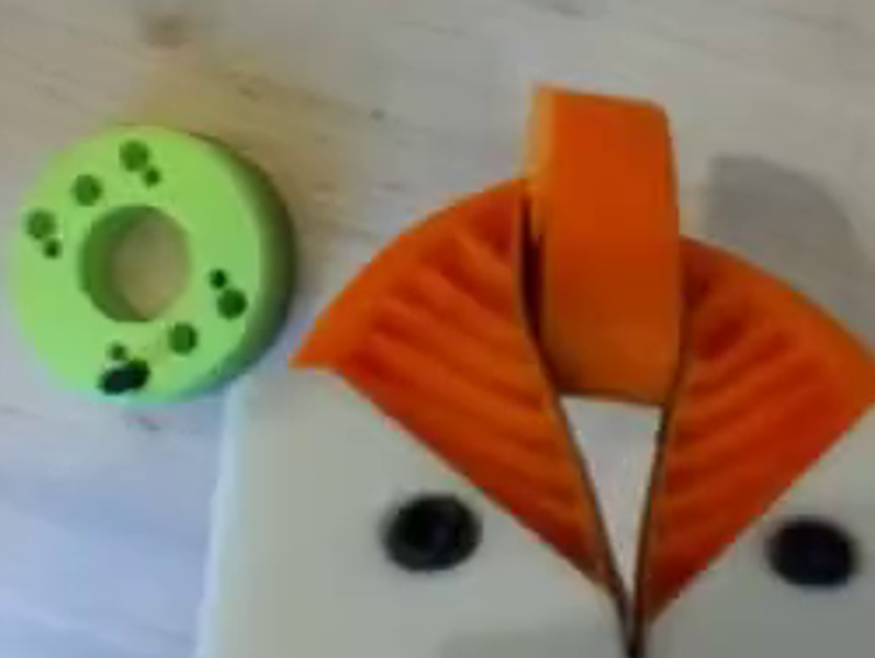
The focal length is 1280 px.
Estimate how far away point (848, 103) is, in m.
0.404
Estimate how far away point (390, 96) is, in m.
0.421
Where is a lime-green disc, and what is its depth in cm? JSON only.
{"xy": [148, 169], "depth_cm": 41.0}
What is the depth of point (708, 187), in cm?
40.6
